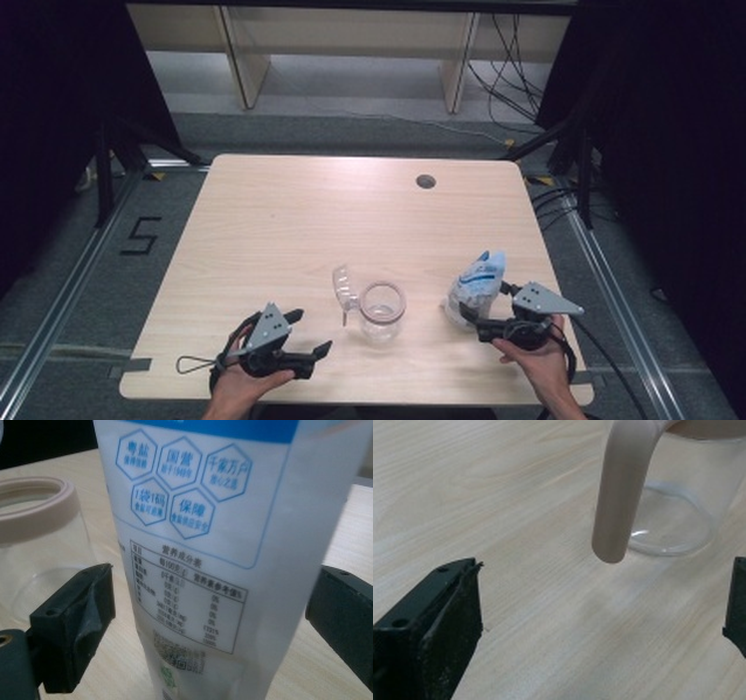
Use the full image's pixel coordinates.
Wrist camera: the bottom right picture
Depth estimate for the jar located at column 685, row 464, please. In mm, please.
About 151 mm.

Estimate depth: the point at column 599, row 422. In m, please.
About 0.305 m.

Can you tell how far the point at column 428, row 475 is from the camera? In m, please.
About 0.241 m.

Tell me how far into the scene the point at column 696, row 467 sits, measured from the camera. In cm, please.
About 15.2 cm.

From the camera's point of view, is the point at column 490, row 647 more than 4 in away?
Yes.

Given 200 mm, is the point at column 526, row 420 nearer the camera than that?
No.

